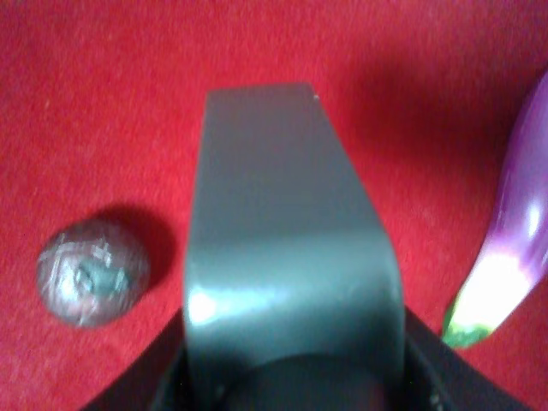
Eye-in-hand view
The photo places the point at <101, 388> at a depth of 0.334 meters.
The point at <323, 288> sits 0.079 meters from the camera.
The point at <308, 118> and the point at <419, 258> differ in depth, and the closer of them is the point at <308, 118>.
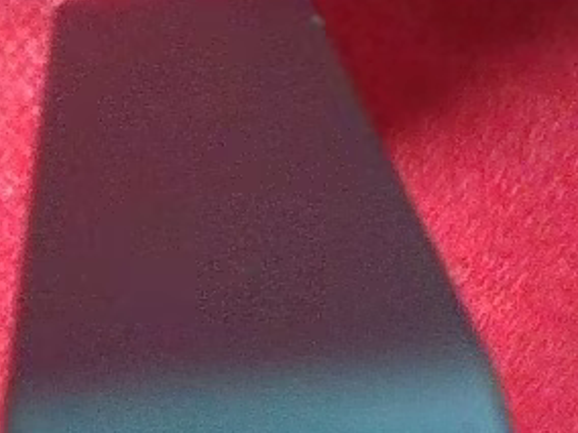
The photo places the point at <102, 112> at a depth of 0.127 meters.
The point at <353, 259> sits 0.095 meters from the camera.
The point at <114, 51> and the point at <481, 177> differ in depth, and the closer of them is the point at <114, 51>.
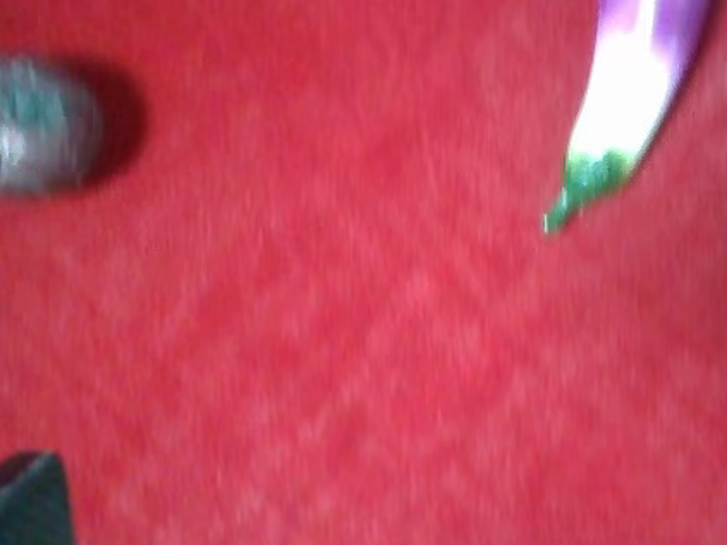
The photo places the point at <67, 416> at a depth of 0.442 meters.
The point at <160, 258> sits 0.444 meters from the camera.
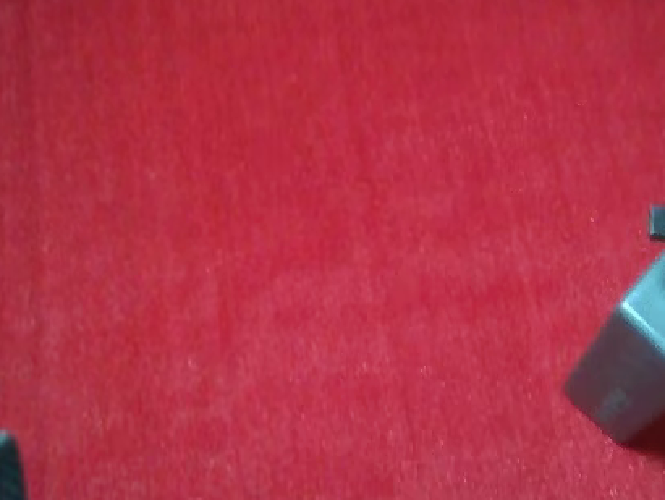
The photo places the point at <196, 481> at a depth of 0.372 meters.
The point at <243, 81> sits 0.438 meters from the camera.
